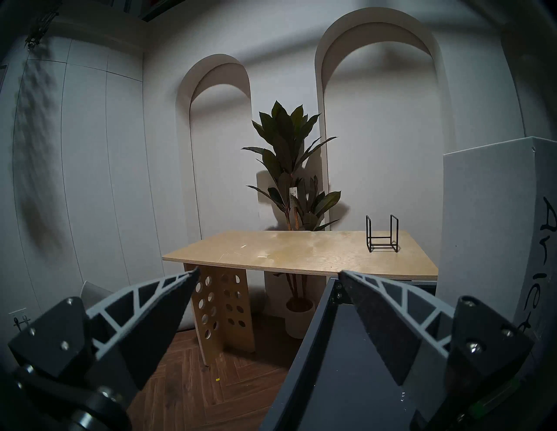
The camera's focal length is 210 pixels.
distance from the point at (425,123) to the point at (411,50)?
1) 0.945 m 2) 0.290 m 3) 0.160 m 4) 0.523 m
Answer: 4
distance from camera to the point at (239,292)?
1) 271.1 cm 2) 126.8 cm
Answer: 2
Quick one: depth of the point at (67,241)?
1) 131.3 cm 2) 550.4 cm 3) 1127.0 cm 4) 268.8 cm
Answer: 1
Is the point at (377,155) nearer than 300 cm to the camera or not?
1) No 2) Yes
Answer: 2
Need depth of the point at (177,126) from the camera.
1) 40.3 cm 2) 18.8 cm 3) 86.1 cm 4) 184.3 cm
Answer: 4
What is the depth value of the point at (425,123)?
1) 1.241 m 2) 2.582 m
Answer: 1
